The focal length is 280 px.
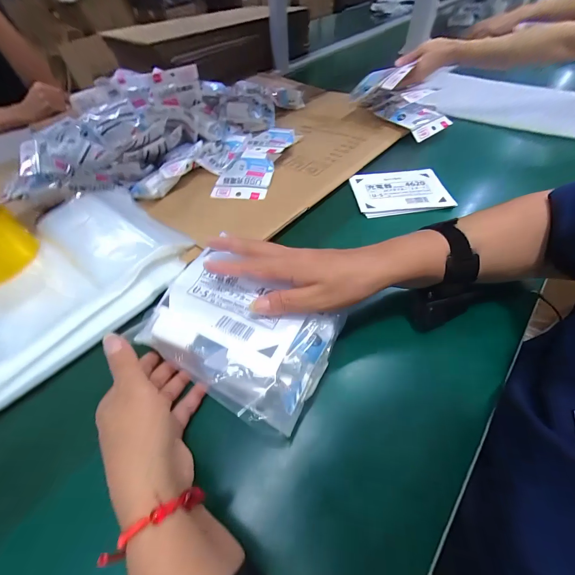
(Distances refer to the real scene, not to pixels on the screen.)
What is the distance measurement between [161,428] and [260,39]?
3.604 feet

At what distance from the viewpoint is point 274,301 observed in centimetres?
24.5

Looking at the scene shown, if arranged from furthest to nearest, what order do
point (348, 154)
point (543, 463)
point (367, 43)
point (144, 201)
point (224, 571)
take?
point (367, 43), point (348, 154), point (144, 201), point (543, 463), point (224, 571)

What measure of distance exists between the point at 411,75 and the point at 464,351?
21.29 inches

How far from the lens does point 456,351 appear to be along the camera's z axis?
29.1 cm

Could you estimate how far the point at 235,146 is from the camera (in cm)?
54.7

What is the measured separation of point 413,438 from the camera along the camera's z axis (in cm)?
26.1

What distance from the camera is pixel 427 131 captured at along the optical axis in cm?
55.3

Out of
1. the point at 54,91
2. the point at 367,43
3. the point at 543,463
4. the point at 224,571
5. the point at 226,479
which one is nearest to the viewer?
the point at 224,571

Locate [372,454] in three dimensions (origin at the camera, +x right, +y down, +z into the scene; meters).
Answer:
(0.079, 0.155, 0.259)

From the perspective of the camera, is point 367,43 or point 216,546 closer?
point 216,546

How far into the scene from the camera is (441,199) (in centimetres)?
44.8

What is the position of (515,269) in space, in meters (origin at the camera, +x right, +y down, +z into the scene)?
(0.228, -0.018, 0.277)

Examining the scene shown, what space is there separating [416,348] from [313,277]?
15.5cm

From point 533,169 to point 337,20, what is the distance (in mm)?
1767

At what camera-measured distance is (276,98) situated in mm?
713

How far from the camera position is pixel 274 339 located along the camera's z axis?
0.246 metres

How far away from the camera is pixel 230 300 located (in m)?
0.276

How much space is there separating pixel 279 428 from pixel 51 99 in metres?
1.001

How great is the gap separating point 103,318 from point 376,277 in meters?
0.302

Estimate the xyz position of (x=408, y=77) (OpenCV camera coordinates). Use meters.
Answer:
(0.234, -0.408, 0.539)

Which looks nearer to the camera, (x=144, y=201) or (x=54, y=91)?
(x=144, y=201)
